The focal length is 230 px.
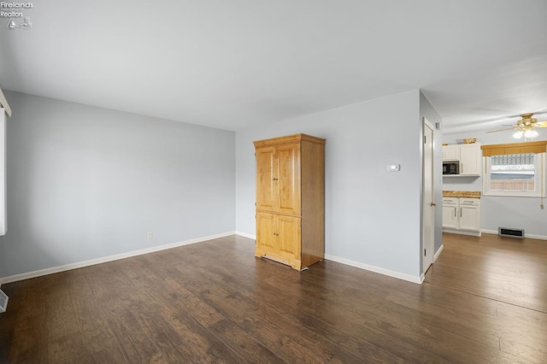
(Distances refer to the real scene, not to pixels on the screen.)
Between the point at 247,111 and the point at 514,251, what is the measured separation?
564 cm

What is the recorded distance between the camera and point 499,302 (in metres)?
2.64

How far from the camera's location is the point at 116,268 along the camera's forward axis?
364 centimetres

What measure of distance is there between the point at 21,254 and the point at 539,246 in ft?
29.4

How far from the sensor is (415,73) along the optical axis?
8.81 feet

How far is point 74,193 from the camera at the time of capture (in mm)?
3652

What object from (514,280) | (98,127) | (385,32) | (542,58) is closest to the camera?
(385,32)

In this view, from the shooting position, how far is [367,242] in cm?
361

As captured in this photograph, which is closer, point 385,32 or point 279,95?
point 385,32

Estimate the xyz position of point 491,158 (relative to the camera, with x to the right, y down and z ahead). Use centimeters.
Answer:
(546, -59, 586)

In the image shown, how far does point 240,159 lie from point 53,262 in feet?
12.4

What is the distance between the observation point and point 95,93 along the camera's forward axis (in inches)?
129

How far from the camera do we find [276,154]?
3.97m

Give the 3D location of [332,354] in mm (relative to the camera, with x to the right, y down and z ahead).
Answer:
(466, 1370, 1865)

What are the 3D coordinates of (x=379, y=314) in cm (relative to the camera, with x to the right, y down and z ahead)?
(109, 136, 240)

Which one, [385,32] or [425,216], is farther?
[425,216]

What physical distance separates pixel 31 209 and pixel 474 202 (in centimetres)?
860

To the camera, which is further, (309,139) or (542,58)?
(309,139)

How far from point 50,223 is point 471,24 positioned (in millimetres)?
5394

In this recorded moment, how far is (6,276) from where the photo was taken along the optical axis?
313 centimetres

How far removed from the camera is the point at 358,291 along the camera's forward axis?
2896 mm

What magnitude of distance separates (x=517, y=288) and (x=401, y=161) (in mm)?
2122

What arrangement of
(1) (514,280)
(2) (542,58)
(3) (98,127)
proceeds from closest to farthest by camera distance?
1. (2) (542,58)
2. (1) (514,280)
3. (3) (98,127)
